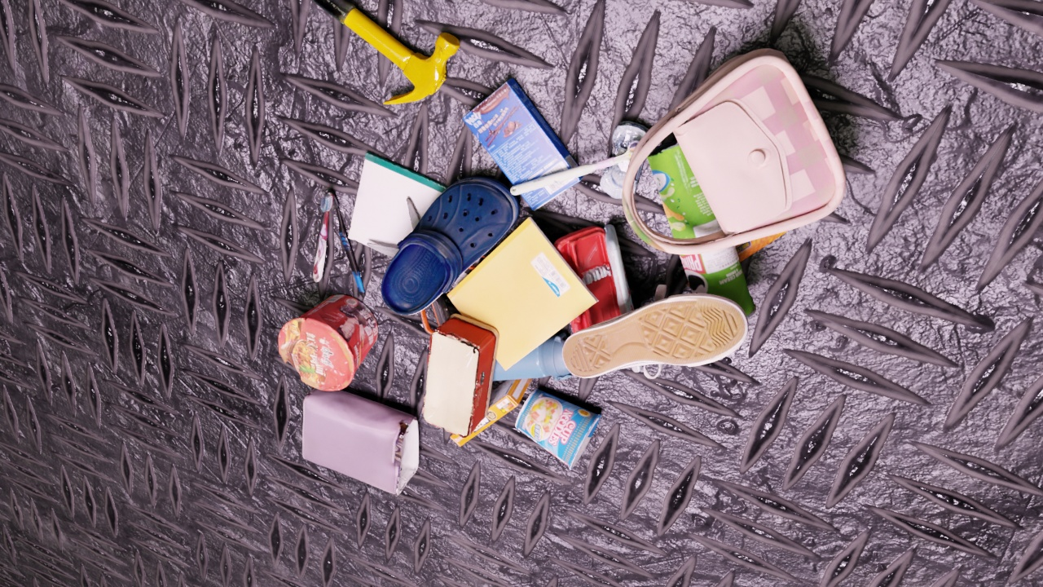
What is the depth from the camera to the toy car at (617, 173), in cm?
94.7
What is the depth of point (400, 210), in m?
1.104
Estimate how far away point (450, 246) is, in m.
0.993
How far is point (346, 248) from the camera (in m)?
1.170
